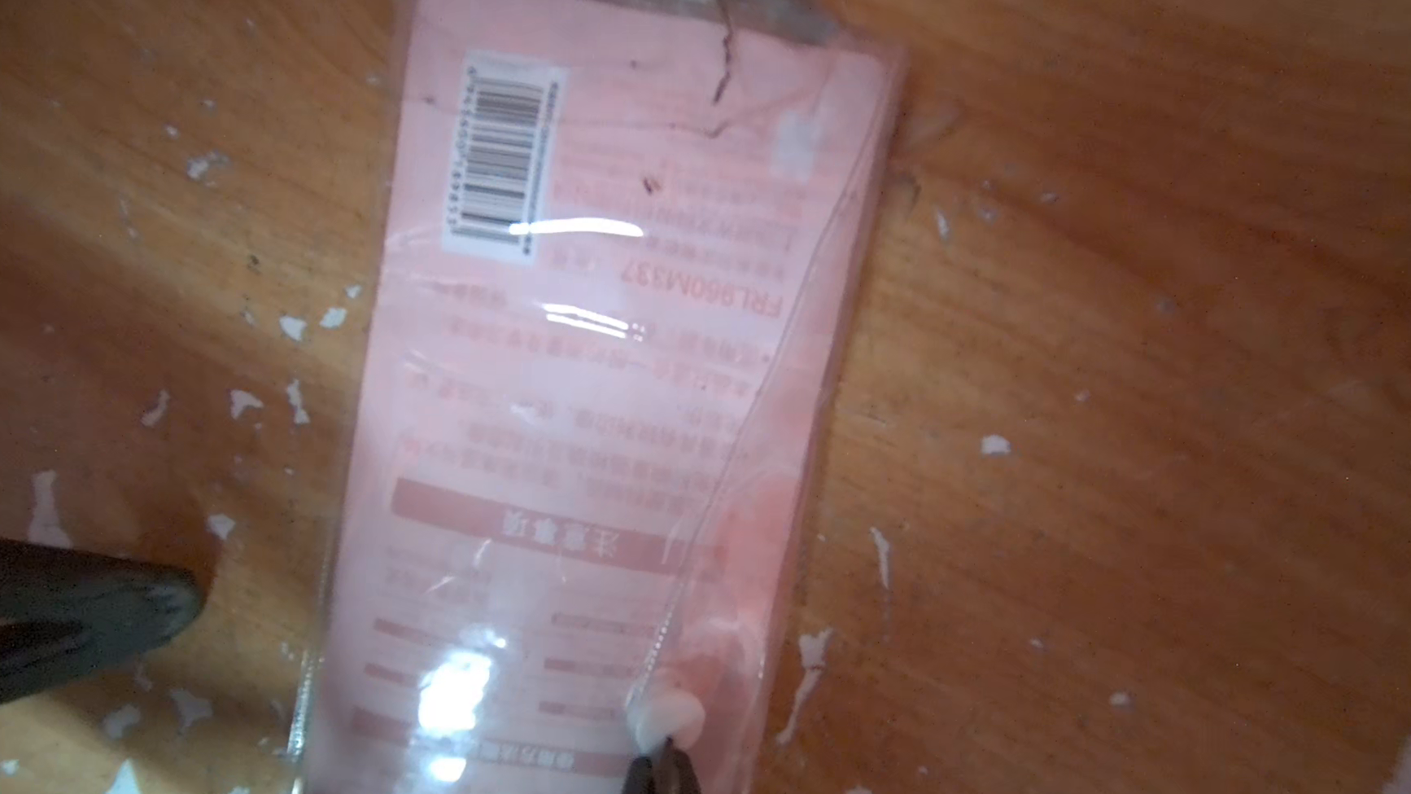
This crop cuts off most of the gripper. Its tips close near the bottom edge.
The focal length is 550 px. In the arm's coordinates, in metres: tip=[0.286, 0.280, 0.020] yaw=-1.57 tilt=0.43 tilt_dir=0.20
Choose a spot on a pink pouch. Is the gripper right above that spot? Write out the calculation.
Pink pouch: at (626, 229)
Going straight down, the gripper lands at: (668, 765)
Offset right in the picture ≈ -0.008 m
Offset up in the picture ≈ 0.091 m
Picture right, in the arm's axes = (cos(yaw), sin(yaw)) = (cos(-1.57), sin(-1.57)) = (0.001, -1.000)
Picture up, in the arm's axes = (-sin(yaw), cos(yaw)) = (1.000, 0.001)
Move = offset right × picture right + offset up × picture up = -0.008 × (0.001, -1.000) + 0.091 × (1.000, 0.001) = (0.091, 0.008) m
Goal = tip + move = (0.286, 0.280) + (0.091, 0.008) = (0.377, 0.288) m
Distance to move = √(0.091² + 0.008²) = 0.091 m
Lined up (within 0.02 m)? 0.091 ≥ 0.02, so no
